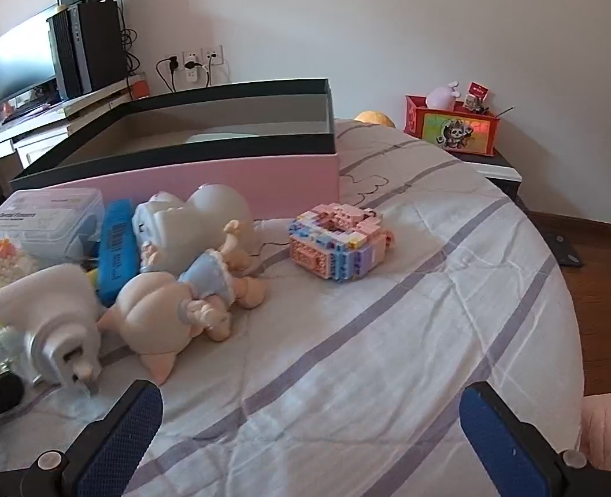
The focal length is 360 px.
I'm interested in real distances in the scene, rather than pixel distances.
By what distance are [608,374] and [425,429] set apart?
1257mm

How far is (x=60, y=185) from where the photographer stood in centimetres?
22.9

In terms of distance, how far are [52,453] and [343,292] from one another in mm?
148

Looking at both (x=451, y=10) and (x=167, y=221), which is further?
(x=451, y=10)

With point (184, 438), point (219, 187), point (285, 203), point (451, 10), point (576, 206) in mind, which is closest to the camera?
point (184, 438)

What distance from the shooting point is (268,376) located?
140 millimetres

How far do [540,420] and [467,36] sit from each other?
1473 mm

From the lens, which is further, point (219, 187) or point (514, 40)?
point (514, 40)

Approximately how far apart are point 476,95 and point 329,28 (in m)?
0.63

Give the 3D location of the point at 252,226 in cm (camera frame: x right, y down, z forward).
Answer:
(-3.0, -1.3, 20.1)

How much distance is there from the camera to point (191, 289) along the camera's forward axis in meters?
0.16

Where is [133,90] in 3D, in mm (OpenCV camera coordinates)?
(-701, -665, 1243)

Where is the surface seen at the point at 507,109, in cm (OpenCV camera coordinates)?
(85.3, -61.5, 126.9)

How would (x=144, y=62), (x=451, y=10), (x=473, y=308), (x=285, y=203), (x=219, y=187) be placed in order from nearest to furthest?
(x=473, y=308) < (x=219, y=187) < (x=285, y=203) < (x=451, y=10) < (x=144, y=62)

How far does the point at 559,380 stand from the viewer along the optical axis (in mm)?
124

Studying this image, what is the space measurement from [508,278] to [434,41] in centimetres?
134.5

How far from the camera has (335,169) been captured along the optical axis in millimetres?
223

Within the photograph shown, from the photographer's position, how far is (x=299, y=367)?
5.66 inches

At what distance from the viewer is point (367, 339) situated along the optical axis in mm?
154

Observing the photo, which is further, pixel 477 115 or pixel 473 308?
pixel 477 115

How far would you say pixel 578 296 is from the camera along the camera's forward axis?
1.13 metres

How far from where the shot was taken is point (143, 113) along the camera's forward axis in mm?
420

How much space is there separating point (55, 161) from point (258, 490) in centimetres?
35.2
